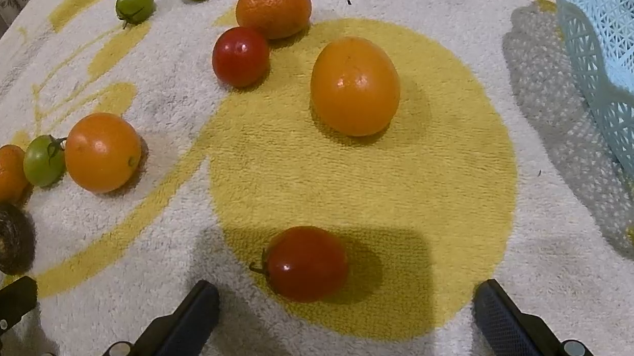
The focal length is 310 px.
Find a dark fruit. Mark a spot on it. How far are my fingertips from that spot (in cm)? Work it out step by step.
Where the fingertips would meet: at (347, 282), depth ≈ 12.9 cm
Dark fruit: at (303, 261), depth ≈ 9.2 cm
Ahead = object depth - fingertip depth = 9.2 - 12.9 = -3.7 cm
Right of the fingertips ≈ -1.3 cm
Down from the fingertips ≈ -1.7 cm
Distance = √(ahead² + right² + down²) = √((-3.7)² + (-1.3)² + (-1.7)²) = 4.3 cm
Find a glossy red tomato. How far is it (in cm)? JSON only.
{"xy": [241, 49], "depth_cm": 12.4}
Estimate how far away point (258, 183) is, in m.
0.12
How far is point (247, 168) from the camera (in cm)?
12.6
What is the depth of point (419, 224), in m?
0.12
